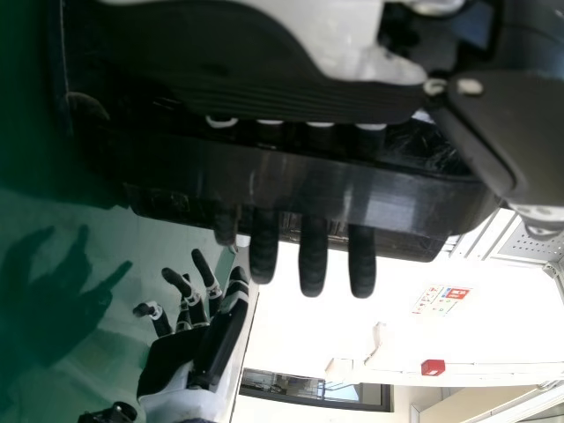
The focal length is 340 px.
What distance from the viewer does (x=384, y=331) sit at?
3.657ft

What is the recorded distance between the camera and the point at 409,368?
1.156 m

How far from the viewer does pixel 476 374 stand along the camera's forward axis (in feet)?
3.618

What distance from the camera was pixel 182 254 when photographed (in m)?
0.445

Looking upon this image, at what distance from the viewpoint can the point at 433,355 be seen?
3.716ft

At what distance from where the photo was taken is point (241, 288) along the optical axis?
266 millimetres

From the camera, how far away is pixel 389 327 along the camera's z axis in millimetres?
1128
